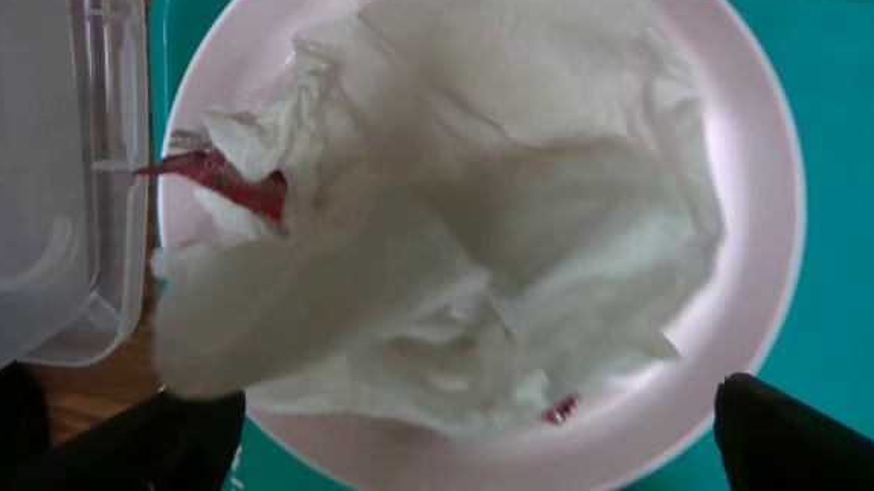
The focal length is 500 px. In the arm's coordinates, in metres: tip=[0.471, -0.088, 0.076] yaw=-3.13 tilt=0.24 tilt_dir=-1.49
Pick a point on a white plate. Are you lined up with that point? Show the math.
White plate: at (641, 420)
Spot straight below the gripper: (480, 310)
Offset right in the picture ≈ 0.052 m
Offset up in the picture ≈ -0.046 m
Picture right, in the arm's axes = (cos(yaw), sin(yaw)) = (cos(-3.13), sin(-3.13)) = (-1.000, -0.012)
Picture up, in the arm's axes = (-sin(yaw), cos(yaw)) = (0.012, -1.000)
Move = offset right × picture right + offset up × picture up = 0.052 × (-1.000, -0.012) + (-0.046) × (0.012, -1.000) = (-0.053, 0.045) m
Target = tip + move = (0.471, -0.088) + (-0.053, 0.045) = (0.418, -0.043) m
Distance to move = √((-0.053)² + 0.045²) = 0.070 m
Lined up (within 0.02 m)? 0.070 ≥ 0.02, so no
